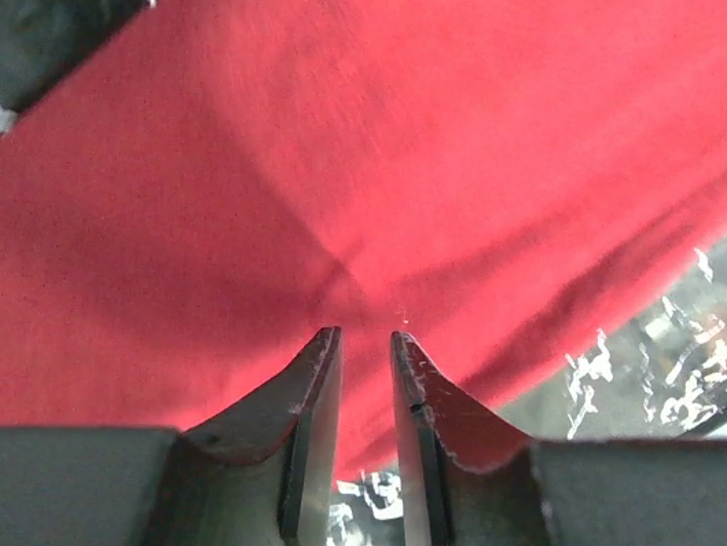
**camera to point (355, 499) longer than camera to point (8, 378)? Return a boolean.**
true

**is the camera less than 200 millimetres away from point (635, 396)
Return a boolean.**
false

**Quick sanity check: point (336, 140) more than 260 millimetres out from the camera? Return a boolean.**
false

**Estimate how far from the lens point (421, 33) is.**
115 millimetres

